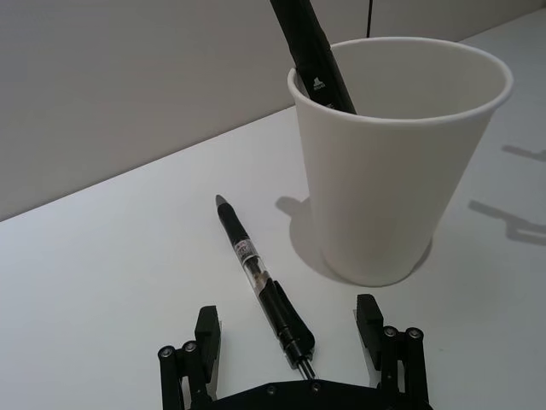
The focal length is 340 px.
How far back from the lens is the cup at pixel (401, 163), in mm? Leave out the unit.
122
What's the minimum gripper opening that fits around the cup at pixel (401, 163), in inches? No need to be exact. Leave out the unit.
3
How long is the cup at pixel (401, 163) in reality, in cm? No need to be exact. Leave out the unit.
12
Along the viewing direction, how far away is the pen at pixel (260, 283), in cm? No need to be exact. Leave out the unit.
19
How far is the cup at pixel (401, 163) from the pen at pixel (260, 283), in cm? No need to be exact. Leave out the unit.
11
